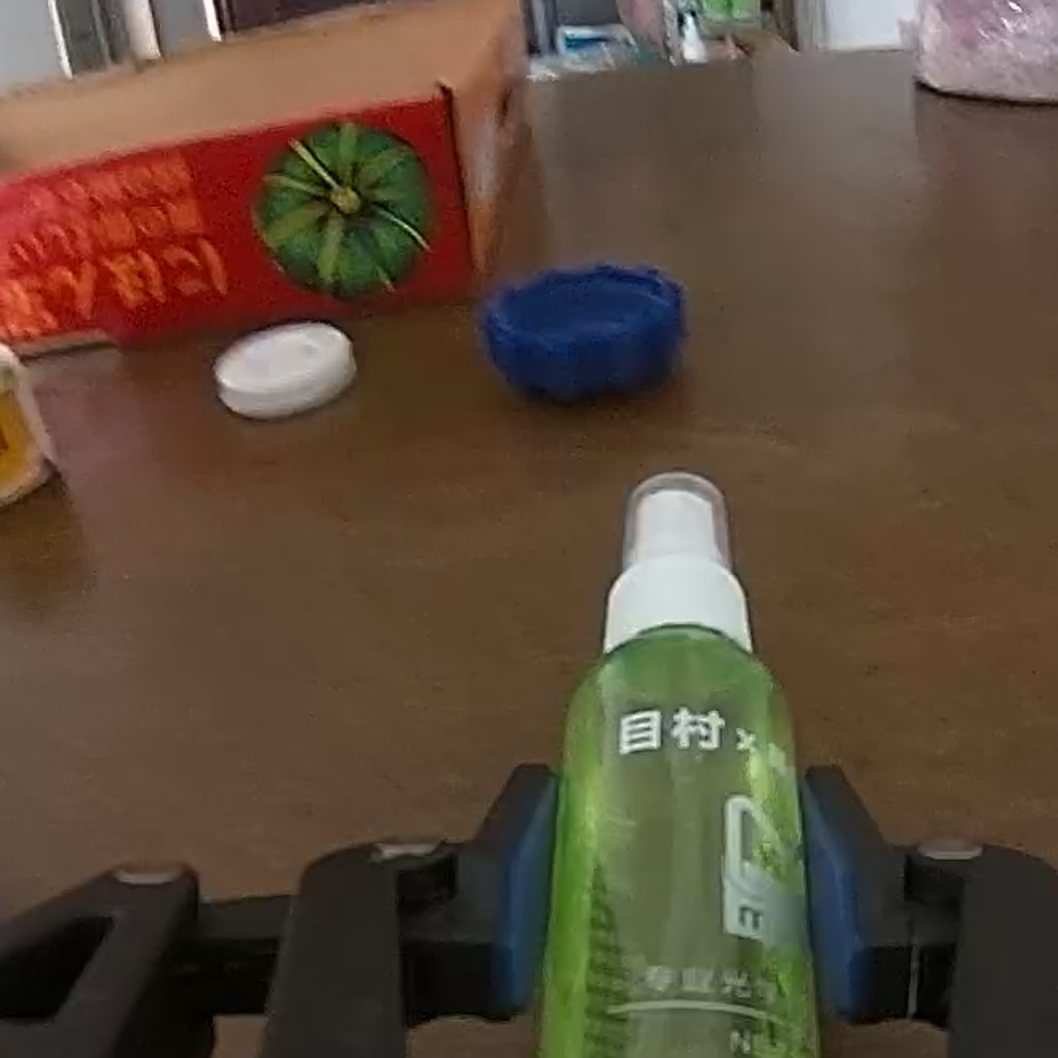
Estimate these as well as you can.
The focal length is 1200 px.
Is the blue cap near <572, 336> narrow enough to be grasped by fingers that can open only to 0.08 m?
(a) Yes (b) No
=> a
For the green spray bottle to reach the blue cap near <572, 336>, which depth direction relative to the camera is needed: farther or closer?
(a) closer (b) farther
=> b
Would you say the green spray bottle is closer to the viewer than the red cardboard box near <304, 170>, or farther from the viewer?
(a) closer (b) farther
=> a
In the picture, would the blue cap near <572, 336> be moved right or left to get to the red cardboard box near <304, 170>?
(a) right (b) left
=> b
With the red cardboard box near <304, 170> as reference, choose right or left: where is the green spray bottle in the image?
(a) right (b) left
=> a
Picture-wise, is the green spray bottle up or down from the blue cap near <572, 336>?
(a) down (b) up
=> a
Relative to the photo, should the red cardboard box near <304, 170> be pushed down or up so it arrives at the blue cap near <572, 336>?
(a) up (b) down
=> b
